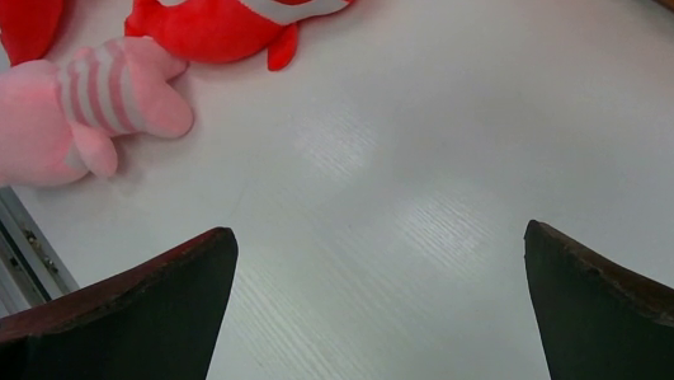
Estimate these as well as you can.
Query: Suppose a robot must pull the pink striped toy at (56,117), not push it, so it lines up with the image centre. Which side of the pink striped toy should the gripper hold, left or right?
Result: right
Query: If I crop the image to keep only what lies left of the gripper, will the pink striped toy still be in the crop?
Result: yes
